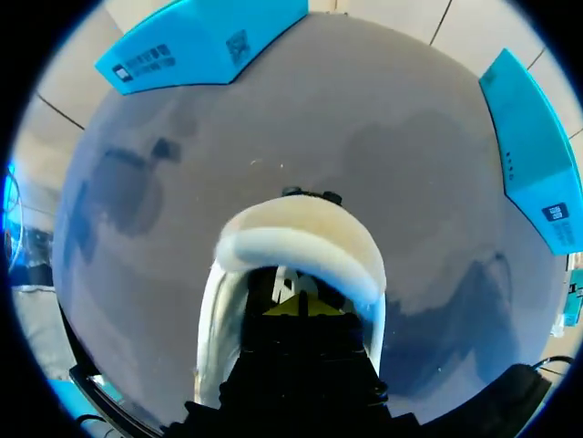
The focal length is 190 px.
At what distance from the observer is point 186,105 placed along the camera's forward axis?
0.184 m

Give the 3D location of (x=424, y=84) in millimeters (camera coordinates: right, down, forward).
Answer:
(176, -204, 182)

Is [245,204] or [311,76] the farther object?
[311,76]

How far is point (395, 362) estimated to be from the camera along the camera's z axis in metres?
0.139

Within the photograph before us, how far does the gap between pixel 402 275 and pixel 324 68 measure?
253 mm

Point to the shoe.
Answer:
(301,251)

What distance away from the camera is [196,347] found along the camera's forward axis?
146 mm

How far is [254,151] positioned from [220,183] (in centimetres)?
4.4

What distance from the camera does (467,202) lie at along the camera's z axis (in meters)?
0.157

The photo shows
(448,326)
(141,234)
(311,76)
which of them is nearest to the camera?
(448,326)

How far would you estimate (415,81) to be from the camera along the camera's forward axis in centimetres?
18.2

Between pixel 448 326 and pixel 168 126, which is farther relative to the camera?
pixel 168 126

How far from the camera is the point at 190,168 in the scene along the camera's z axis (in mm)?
170

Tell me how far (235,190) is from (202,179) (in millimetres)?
40

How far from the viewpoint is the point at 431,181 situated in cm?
16.1

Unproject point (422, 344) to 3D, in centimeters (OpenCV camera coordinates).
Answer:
(12.0, 12.2, 14.0)

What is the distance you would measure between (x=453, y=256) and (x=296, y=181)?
6.83 inches

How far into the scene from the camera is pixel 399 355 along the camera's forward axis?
0.459 ft
